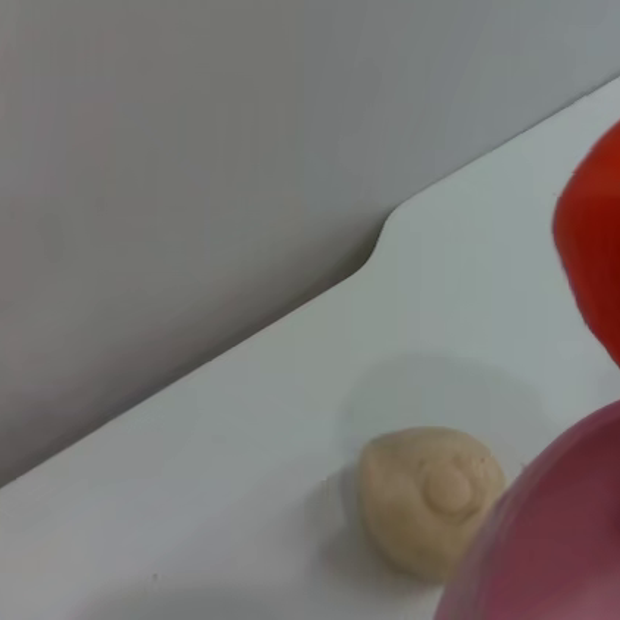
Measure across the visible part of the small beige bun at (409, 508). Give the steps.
Actual size ≈ 5.6 cm
Endpoints: (382, 554), (457, 431)
Size in pixels = √((457 - 382)² + (554 - 431)²) = 144 px
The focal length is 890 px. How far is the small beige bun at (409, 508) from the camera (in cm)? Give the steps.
Depth = focal length · actual size / size in pixels = 890 · 5.6 / 144 = 34.6 cm
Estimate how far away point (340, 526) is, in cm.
37.1
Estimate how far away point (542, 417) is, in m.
0.40
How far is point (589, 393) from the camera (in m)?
0.41
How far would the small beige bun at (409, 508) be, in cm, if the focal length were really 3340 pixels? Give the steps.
Depth = focal length · actual size / size in pixels = 3340 · 5.6 / 144 = 129.9 cm
